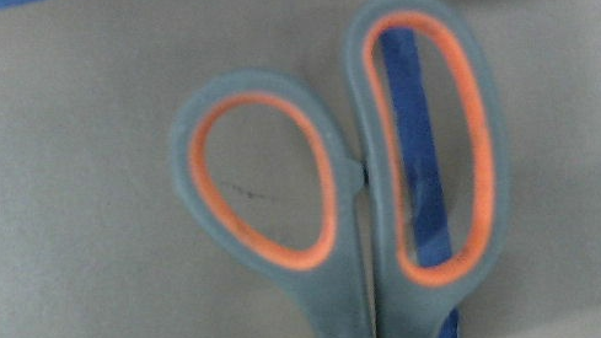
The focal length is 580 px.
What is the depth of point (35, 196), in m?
0.139
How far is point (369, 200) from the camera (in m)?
0.142
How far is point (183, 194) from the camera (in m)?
0.137
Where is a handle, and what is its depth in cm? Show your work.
Position in the image: (416, 296)
Endpoints: (373, 209), (506, 193)
Span in the image = √((506 − 373)² + (209 − 193)²) = 134 px
True span ≈ 3.4 cm
Depth = focal length × true span ÷ span in the image = 580 × 3.4 ÷ 134 = 14.7 cm
